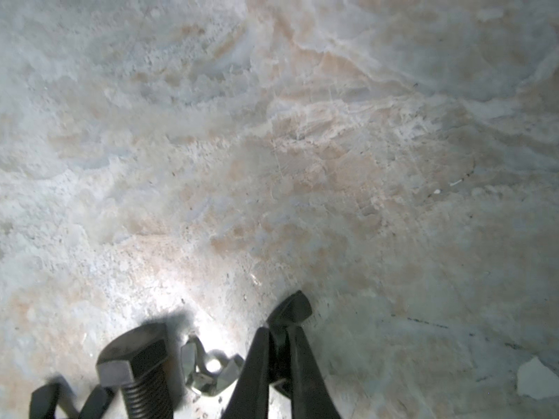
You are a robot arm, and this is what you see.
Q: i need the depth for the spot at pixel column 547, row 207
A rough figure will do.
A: around 10 cm
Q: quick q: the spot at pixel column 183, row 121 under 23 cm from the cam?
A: yes
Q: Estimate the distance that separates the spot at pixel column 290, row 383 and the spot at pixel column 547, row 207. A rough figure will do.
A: around 12 cm
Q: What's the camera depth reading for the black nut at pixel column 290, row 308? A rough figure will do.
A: around 10 cm
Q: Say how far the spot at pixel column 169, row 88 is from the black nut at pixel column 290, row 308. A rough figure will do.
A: around 11 cm
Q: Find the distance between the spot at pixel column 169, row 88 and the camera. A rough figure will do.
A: around 11 cm
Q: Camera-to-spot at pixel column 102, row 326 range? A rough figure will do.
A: around 11 cm
